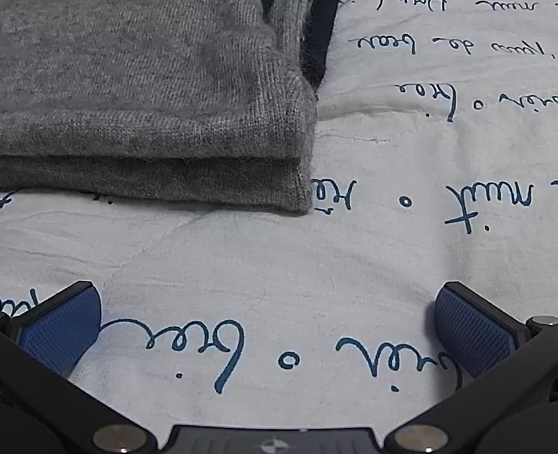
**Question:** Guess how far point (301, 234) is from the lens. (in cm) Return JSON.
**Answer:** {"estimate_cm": 15.1}

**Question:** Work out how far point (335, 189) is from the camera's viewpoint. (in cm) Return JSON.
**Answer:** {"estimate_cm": 16.7}

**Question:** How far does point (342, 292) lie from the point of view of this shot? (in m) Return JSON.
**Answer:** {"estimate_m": 0.138}

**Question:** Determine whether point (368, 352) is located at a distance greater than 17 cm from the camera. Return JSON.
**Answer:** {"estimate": false}

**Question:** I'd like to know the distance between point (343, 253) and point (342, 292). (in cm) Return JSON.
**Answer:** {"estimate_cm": 1.4}

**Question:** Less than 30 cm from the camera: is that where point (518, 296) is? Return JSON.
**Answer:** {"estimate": true}

